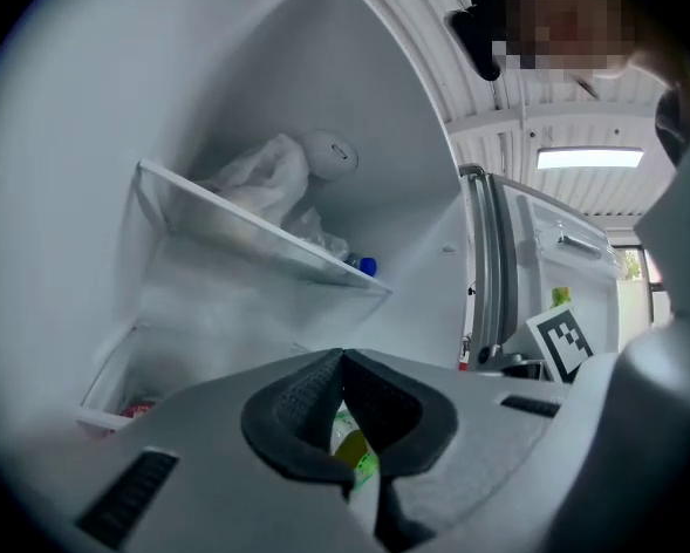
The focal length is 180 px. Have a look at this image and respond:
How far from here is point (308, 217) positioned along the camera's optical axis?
1.021 feet

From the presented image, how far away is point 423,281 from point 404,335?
4.34 inches

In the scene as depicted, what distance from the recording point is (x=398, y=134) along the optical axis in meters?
0.229

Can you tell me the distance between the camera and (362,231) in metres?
0.453

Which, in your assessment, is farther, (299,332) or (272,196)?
(299,332)

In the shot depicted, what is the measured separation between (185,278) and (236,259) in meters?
0.121

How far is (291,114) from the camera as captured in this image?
0.212 metres

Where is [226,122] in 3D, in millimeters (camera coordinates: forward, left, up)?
(215, 214, 274)

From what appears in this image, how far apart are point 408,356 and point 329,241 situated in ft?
0.859

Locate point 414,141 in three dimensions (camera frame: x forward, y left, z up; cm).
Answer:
(23.6, -11.5, 22.3)

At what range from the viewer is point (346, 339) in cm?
40.2

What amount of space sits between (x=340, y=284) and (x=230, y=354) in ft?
1.050

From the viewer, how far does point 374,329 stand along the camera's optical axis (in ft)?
1.202

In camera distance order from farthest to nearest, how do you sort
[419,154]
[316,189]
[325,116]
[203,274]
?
[316,189] > [203,274] > [419,154] > [325,116]

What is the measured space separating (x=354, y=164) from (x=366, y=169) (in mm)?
26

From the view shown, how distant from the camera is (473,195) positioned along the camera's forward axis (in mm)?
302

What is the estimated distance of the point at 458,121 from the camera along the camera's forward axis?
1.078m

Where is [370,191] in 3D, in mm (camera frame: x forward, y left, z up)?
(377, -59, 195)

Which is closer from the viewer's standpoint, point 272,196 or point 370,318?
point 272,196

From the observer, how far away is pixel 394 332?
0.339m

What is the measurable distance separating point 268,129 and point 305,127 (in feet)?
0.227

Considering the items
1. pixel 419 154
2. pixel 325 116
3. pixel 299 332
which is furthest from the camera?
pixel 299 332
